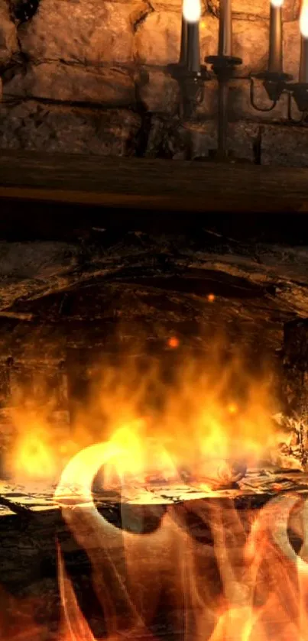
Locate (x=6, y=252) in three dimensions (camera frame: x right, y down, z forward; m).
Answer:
(-0.40, -0.19, 2.40)

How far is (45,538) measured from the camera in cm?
279

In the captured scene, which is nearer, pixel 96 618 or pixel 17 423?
pixel 96 618

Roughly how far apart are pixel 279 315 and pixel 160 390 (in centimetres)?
60

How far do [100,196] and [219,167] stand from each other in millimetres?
318

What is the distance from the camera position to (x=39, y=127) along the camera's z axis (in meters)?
2.40

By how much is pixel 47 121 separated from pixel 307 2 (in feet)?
2.56

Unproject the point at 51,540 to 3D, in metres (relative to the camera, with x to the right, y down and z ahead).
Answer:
(-0.33, 0.70, 2.77)

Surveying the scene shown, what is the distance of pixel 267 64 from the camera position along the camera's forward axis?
8.53 ft

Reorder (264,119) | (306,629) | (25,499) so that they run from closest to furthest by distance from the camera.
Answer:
(306,629) → (264,119) → (25,499)

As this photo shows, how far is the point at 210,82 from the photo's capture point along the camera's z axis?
2.57 m

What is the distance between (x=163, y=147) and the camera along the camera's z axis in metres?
2.53

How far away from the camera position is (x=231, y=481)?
3430 millimetres

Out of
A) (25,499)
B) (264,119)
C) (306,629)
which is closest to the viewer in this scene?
(306,629)

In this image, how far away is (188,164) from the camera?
7.22 ft

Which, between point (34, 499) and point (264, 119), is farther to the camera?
point (34, 499)

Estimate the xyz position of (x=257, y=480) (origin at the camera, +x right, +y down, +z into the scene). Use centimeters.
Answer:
(41, 64, 346)

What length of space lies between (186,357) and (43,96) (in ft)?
4.67

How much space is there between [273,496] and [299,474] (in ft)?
0.83

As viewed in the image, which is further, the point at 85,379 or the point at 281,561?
the point at 85,379

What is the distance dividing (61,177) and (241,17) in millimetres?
846

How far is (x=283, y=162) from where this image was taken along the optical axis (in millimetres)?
2613

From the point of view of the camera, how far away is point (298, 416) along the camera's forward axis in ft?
11.1
